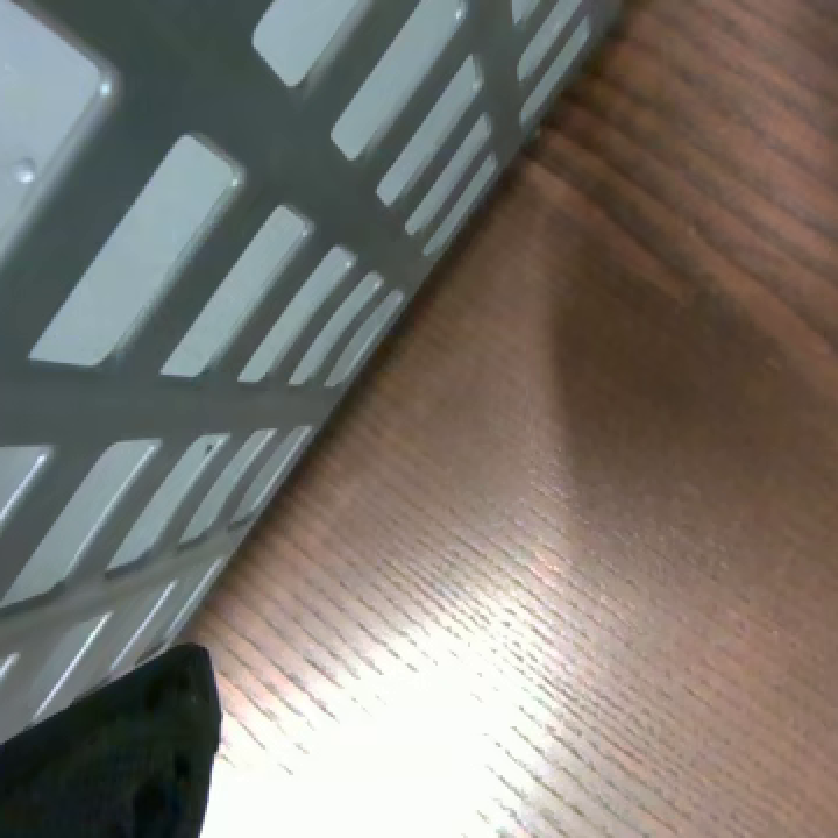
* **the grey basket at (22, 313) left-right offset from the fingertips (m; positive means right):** -0.06
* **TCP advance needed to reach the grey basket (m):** 0.01
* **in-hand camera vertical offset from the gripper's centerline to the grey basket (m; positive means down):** -0.05
